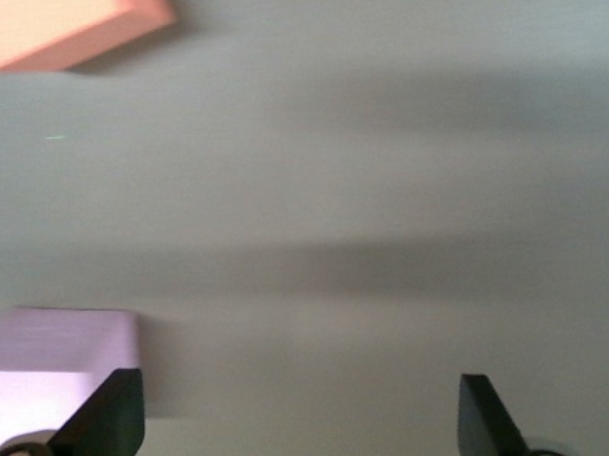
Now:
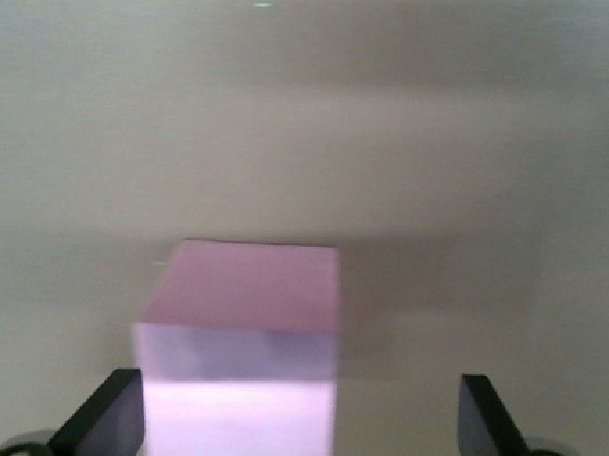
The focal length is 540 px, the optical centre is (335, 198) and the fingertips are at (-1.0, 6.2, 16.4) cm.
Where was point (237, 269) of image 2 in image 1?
[41, 328]
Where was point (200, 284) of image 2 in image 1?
[7, 340]
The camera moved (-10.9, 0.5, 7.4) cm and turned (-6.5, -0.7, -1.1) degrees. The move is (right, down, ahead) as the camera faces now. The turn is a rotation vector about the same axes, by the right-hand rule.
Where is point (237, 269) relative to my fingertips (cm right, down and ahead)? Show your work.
Match in image 1: (41, 328)
Lens distortion: small
With the camera's turn undone = (41, 328) rotated by (6.5, 0.7, 1.1) degrees = (53, 259)
Disparity in x = 53 - 237 = -184 px
Pixels from centre = 53 - 335 = -282 px
Depth = (focal length * move right - pixels from centre * move ahead) / disparity = (540 * (-10.9) - (-282) * 7.4) / (-184) = (-5886 - (-2086.8)) / (-184) = -3799.2 / (-184) = 20.6 cm
Right of the camera = (x - centre x) * depth / focal length = (237 - 335) * 20.6 / 540 = -3.7 cm
Down from the camera = (y - centre y) * depth / focal length = (269 - 198) * 20.6 / 540 = 2.7 cm
Offset = (right, down, depth) - fingertips = (-3.7, 2.7, 20.6) - (-1.0, 6.2, 16.4) = (-2.7, -3.5, 4.2) cm
Between the fingers? no
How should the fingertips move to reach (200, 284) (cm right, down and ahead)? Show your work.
Match in image 1: (7, 340)
Lens distortion: small
With the camera's turn undone = (7, 340) rotated by (6.5, 0.7, 1.1) degrees = (21, 269)
Disparity in x = 21 - 200 = -179 px
Pixels from centre = 21 - 335 = -314 px
Depth = (focal length * move right - pixels from centre * move ahead) / disparity = (540 * (-10.9) - (-314) * 7.4) / (-179) = (-5886 - (-2323.6)) / (-179) = -3562.4 / (-179) = 19.9 cm
Right of the camera = (x - centre x) * depth / focal length = (200 - 335) * 19.9 / 540 = -5.0 cm
Down from the camera = (y - centre y) * depth / focal length = (284 - 198) * 19.9 / 540 = 3.2 cm
Offset = (right, down, depth) - fingertips = (-5.0, 3.2, 19.9) - (-1.0, 6.2, 16.4) = (-4.0, -3.0, 3.5) cm
Between the fingers? no
